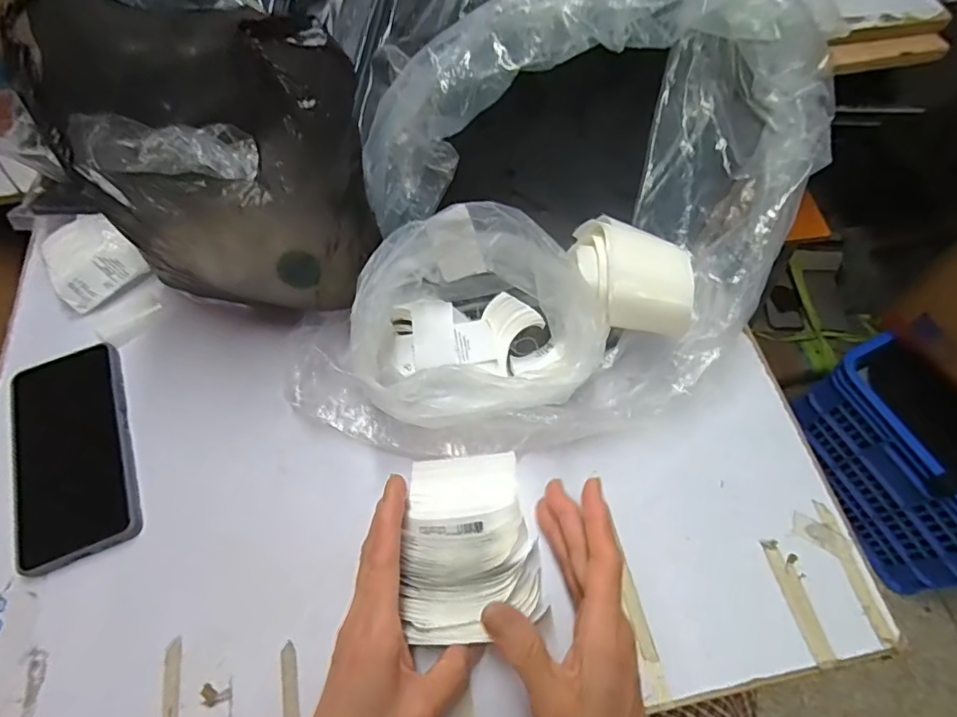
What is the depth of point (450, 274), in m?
0.314
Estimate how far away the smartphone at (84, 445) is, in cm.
40.1
